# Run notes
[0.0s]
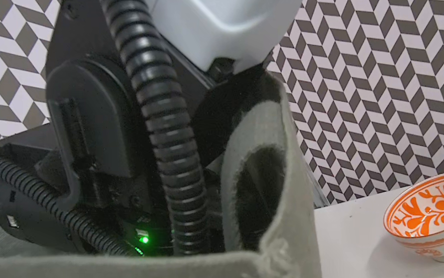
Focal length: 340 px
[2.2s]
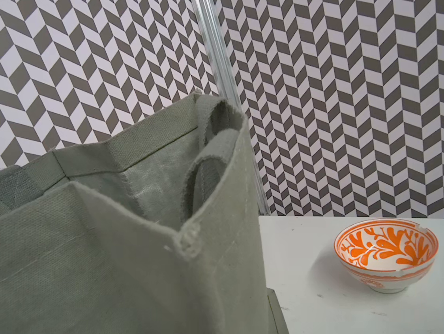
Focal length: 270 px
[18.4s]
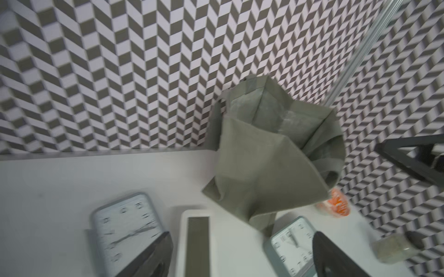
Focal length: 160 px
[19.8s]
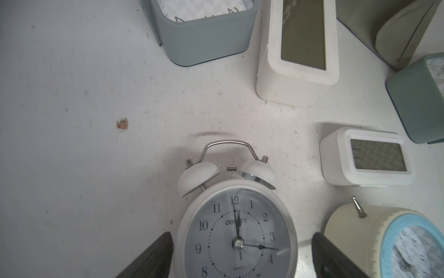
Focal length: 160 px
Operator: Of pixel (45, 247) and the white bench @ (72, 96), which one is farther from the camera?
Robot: white bench @ (72, 96)
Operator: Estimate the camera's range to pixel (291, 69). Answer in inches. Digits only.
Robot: 5.8
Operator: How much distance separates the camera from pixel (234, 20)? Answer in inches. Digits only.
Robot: 5.9
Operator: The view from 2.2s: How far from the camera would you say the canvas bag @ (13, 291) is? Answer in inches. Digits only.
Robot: 4.8
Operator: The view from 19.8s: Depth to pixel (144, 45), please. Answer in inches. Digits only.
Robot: 6.9
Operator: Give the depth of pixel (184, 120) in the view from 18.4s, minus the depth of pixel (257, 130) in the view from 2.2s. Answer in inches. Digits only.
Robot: -6.5
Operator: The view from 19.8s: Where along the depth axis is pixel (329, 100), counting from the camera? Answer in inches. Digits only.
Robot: 7.9
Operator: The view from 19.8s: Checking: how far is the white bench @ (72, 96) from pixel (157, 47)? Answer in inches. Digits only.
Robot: 3.9
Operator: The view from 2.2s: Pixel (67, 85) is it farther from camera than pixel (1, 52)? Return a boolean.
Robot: True
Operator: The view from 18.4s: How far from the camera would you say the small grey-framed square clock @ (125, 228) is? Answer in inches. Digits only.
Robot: 11.9
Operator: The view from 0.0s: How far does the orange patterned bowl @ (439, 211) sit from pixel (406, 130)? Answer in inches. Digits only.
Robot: 9.2
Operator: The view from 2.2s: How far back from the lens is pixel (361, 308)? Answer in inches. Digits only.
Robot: 13.1
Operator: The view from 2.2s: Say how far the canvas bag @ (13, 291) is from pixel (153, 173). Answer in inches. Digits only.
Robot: 5.3
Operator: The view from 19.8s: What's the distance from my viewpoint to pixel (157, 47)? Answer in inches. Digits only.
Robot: 7.0
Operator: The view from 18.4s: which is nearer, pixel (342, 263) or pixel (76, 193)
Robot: pixel (342, 263)
